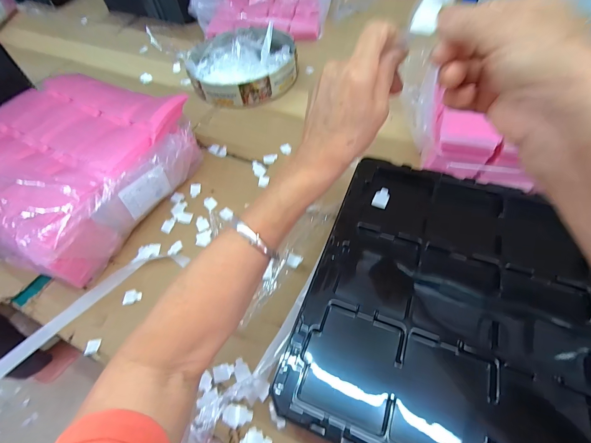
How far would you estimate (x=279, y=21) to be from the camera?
2.766 feet

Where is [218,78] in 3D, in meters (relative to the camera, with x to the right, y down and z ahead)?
(-0.188, -0.348, 0.727)

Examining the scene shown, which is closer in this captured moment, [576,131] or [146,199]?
[576,131]

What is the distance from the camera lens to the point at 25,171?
0.457 m

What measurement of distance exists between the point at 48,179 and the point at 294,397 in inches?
17.84

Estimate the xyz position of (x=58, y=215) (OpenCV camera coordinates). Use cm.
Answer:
(-31.2, -0.7, 39.6)

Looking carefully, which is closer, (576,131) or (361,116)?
(576,131)

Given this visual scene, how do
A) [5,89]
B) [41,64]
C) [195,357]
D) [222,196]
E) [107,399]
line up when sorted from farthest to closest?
[41,64] > [5,89] > [222,196] > [195,357] > [107,399]

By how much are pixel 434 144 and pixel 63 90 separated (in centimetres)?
70.2

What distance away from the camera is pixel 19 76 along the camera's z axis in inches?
25.84

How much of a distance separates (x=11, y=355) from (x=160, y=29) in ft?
3.129

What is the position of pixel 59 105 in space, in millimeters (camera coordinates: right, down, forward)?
(-445, -219, 567)

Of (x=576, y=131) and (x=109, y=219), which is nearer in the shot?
(x=576, y=131)

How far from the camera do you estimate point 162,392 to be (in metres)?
0.222

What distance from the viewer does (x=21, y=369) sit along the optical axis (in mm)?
1137

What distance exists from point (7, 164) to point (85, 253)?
0.209 m

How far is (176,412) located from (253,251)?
0.136 meters

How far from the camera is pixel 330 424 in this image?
256mm

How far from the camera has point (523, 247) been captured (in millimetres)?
346

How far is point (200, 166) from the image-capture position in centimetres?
58.5

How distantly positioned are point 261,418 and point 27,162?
0.518m

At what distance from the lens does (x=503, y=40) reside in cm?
17.7

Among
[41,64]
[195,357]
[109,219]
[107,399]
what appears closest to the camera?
[107,399]
